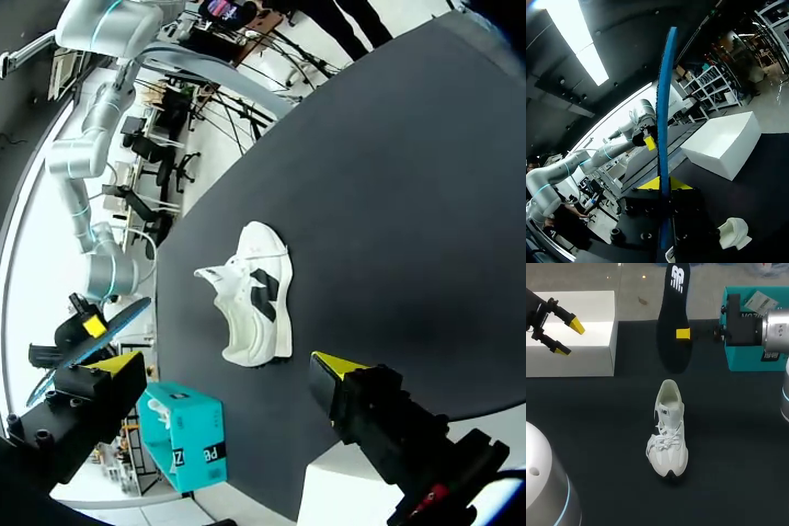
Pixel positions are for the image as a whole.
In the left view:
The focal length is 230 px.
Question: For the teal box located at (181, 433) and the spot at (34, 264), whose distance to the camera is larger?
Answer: the spot at (34, 264)

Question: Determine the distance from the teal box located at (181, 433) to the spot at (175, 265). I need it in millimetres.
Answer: 668 mm

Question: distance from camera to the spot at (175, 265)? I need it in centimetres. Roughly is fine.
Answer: 93 cm

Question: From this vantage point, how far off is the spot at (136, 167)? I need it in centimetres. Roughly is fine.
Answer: 313 cm

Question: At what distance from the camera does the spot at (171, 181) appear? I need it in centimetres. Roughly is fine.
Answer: 372 cm

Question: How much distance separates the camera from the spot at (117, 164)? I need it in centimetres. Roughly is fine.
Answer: 328 cm

